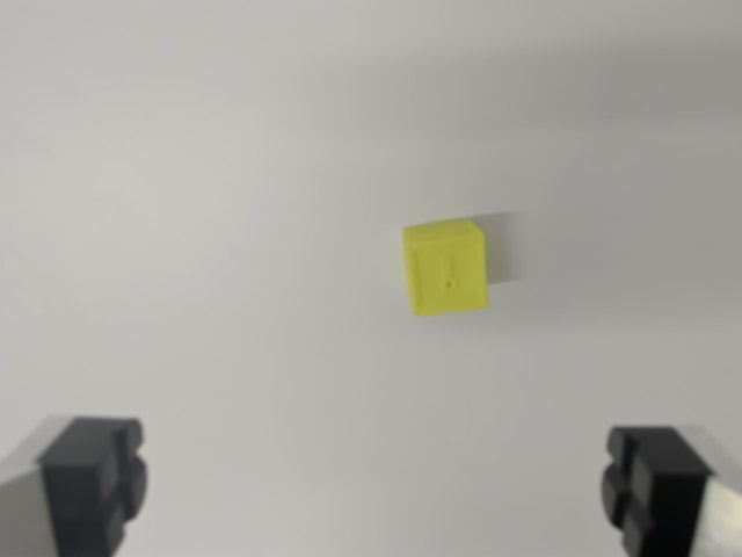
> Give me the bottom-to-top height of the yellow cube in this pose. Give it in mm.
Its top is 49 millimetres up.
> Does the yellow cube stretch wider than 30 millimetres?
yes
